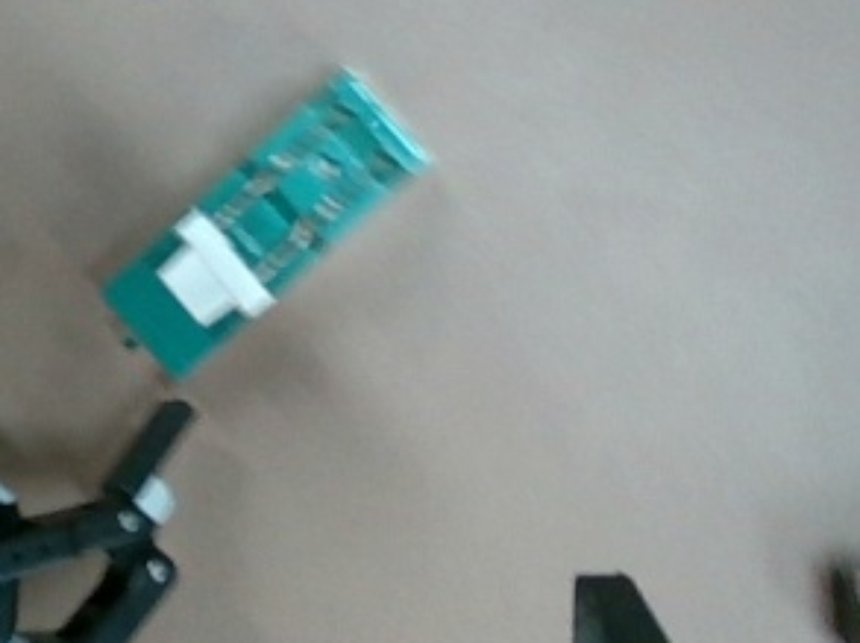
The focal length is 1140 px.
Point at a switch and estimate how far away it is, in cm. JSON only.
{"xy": [265, 221], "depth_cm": 39.6}
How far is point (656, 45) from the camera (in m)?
0.420
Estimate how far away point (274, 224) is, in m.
0.396
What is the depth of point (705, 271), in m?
0.421
